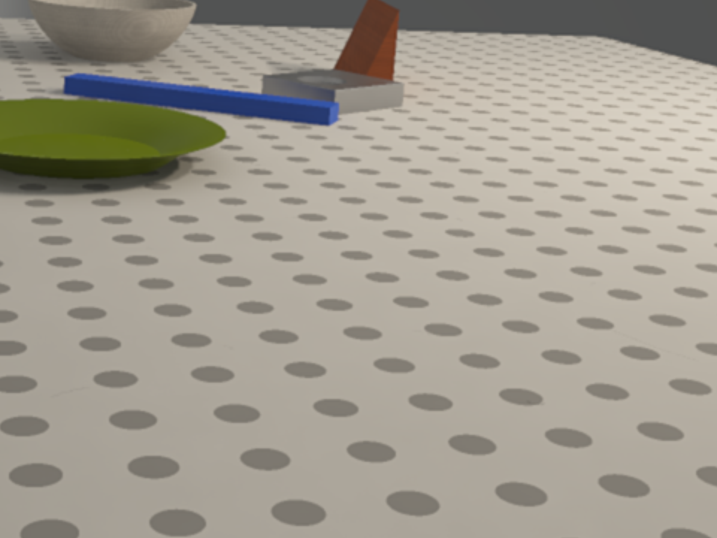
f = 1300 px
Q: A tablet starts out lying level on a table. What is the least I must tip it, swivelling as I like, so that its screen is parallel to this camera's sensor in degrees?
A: 73 deg
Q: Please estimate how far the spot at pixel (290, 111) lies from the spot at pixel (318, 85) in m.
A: 0.056 meters
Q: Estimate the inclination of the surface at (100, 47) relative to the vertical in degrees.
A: 46 deg
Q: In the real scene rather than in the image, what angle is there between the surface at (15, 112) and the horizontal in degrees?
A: 22 deg
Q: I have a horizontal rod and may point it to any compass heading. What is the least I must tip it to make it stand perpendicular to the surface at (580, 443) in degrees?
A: 90 deg
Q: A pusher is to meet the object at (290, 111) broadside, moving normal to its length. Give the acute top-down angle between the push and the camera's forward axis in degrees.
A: 14 deg
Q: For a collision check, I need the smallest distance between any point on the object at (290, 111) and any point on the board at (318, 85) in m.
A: 0.019 meters
